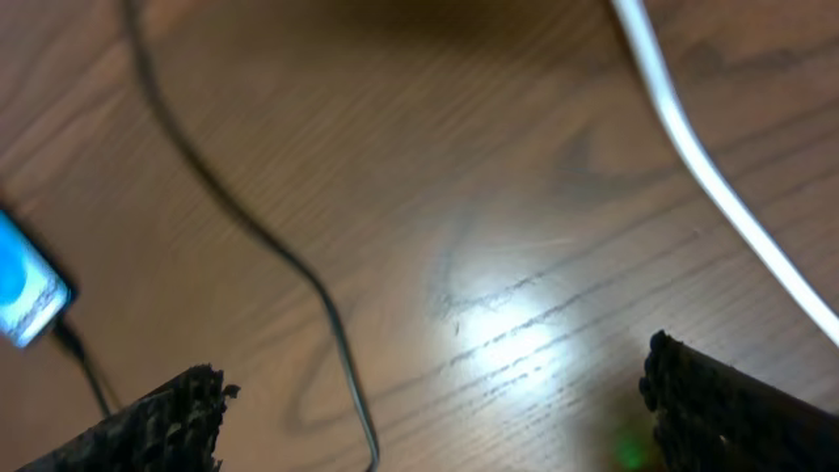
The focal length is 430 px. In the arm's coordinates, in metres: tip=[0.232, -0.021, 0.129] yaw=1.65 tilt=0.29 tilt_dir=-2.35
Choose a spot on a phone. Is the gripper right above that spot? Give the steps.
Phone: pixel (36, 293)
Spot straight below the gripper: (467, 245)
Gap right in the image ~ -0.295 m
Gap up in the image ~ -0.047 m
Image right, in the arm's axes = (cos(yaw), sin(yaw)) = (cos(1.65), sin(1.65)) = (-0.079, 0.997)
Image up, in the arm's axes = (-sin(yaw), cos(yaw)) = (-0.997, -0.079)
Move = gap right * image right + gap up * image up = -0.295 * (-0.079, 0.997) + (-0.047) * (-0.997, -0.079) = (0.070, -0.290) m
Goal = tip + move = (0.232, -0.021) + (0.070, -0.290) = (0.302, -0.311) m
Length of the move = sqrt(0.070**2 + (-0.290)**2) = 0.298 m
Lined up (within 0.02 m)? 0.298 >= 0.02, so no
